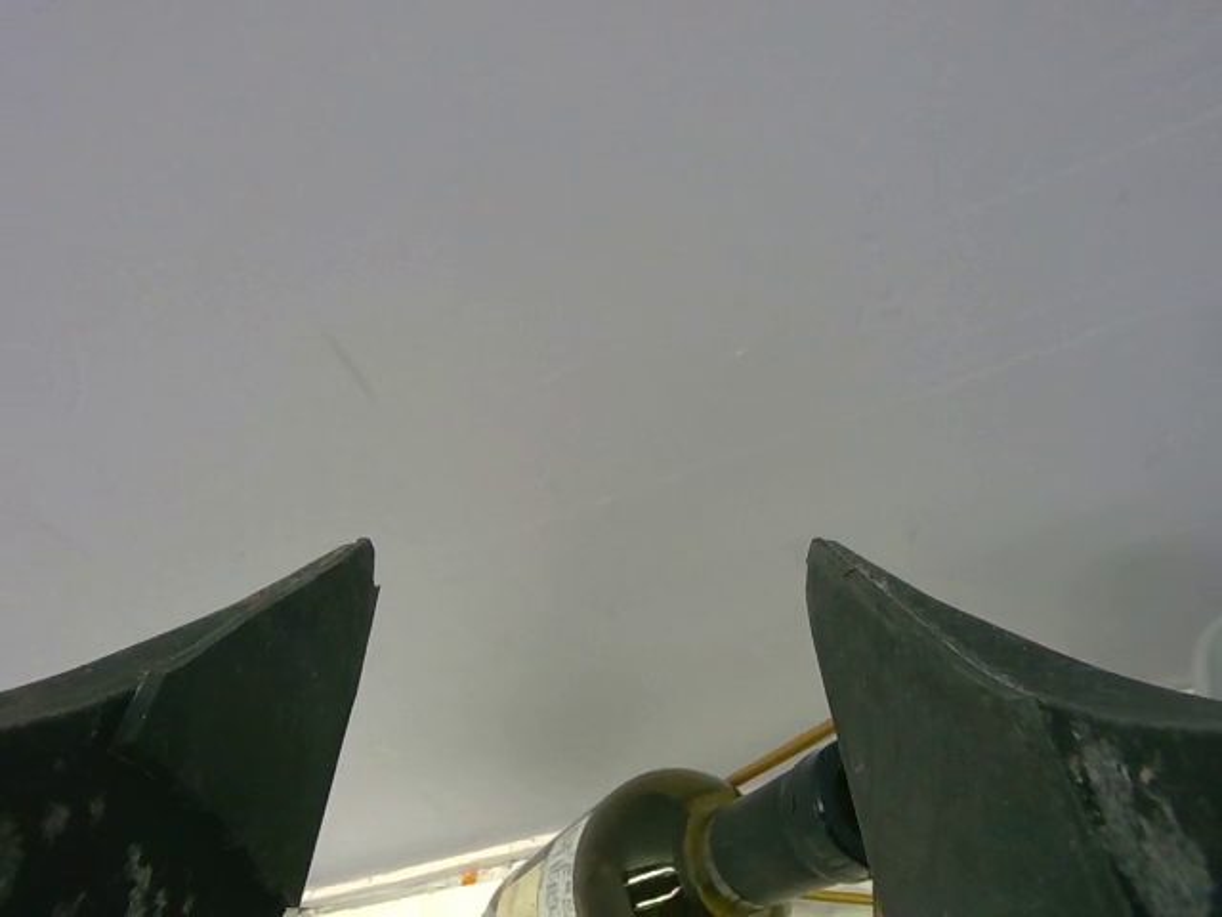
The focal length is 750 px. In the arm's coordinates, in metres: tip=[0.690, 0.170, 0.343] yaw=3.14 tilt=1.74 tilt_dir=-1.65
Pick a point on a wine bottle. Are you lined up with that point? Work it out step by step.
Wine bottle: at (673, 845)
Where the gripper would land, going straight down: (743, 794)
Gap right in the picture ≈ -0.030 m
Gap up in the picture ≈ 0.000 m
Picture right, in the arm's axes = (cos(yaw), sin(yaw)) = (cos(3.14), sin(3.14)) = (-1.000, 0.002)
Picture up, in the arm's axes = (-sin(yaw), cos(yaw)) = (-0.002, -1.000)
Move = gap right * picture right + gap up * picture up = -0.030 * (-1.000, 0.002) + 0.000 * (-0.002, -1.000) = (0.030, 0.000) m
Target = tip + move = (0.690, 0.170) + (0.030, 0.000) = (0.720, 0.170) m
Length of the move = sqrt(0.030^2 + 0.000^2) = 0.030 m
Lined up (within 0.02 m)? 0.030 >= 0.02, so no
